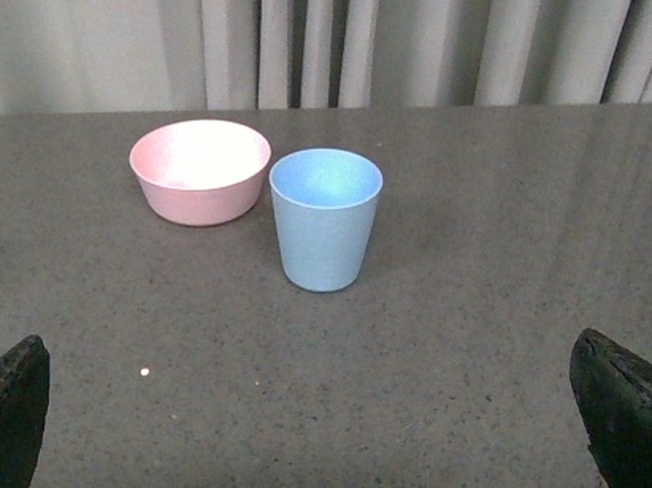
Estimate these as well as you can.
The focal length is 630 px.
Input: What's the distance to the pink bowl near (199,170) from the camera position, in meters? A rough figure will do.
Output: About 0.58 m
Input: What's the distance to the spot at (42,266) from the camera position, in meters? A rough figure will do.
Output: About 0.47 m
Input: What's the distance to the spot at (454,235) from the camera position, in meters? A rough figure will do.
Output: About 0.53 m
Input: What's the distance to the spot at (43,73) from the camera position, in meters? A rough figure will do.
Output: About 0.68 m
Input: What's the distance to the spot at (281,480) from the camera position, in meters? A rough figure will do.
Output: About 0.34 m
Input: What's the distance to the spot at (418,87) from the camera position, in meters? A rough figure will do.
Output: About 0.73 m
